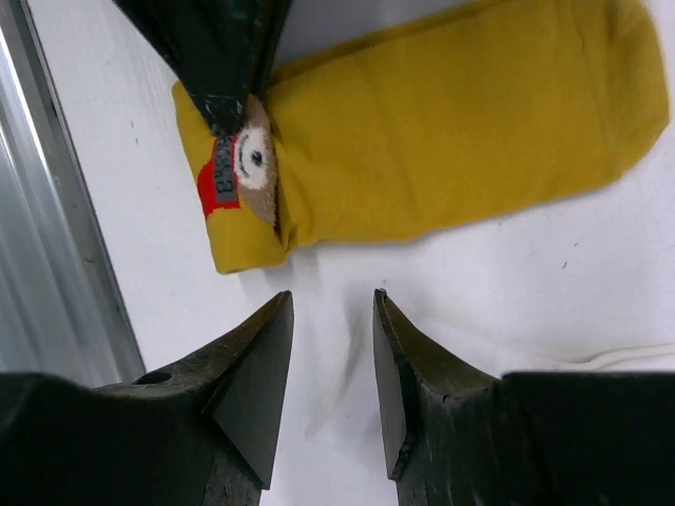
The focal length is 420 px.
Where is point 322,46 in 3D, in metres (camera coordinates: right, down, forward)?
(-0.010, -0.088, 0.178)

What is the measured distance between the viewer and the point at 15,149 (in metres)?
0.205

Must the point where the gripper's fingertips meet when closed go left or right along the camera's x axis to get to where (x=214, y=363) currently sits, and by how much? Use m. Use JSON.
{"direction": "left", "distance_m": 0.022}

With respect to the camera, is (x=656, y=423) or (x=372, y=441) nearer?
(x=656, y=423)

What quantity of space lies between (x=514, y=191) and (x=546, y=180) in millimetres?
14

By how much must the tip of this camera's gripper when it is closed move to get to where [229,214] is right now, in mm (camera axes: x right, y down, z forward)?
(-40, -33, 11)

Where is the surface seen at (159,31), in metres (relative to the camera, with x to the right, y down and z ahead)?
(-0.065, -0.077, 0.143)

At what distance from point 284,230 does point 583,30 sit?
141 millimetres

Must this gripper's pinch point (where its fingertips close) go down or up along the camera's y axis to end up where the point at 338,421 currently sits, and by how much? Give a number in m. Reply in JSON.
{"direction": "down", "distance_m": 0.070}

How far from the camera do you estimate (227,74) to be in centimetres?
15.0

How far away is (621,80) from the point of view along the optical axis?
0.525 ft

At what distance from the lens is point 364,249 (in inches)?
7.60

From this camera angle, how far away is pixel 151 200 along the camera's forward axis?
20.3cm

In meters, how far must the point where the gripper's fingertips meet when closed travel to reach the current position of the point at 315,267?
0.051

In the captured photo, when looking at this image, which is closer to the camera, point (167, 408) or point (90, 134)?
point (167, 408)

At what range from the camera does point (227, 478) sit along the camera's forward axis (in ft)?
0.245

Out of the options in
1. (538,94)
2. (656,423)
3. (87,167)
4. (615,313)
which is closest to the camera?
(656,423)

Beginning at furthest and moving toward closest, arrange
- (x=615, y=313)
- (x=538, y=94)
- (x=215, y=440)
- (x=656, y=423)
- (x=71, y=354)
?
(x=71, y=354)
(x=615, y=313)
(x=538, y=94)
(x=215, y=440)
(x=656, y=423)

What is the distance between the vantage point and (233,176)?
16.2cm

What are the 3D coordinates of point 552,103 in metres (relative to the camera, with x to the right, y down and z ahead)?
(0.082, -0.058, 0.163)

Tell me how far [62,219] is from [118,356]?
7.8 centimetres

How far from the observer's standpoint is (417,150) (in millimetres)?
170

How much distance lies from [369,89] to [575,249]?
0.113m

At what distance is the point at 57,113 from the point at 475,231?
209 mm

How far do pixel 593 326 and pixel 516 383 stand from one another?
0.598 feet

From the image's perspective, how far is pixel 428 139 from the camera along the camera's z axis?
169 mm

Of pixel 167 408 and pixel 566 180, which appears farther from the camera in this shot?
pixel 566 180
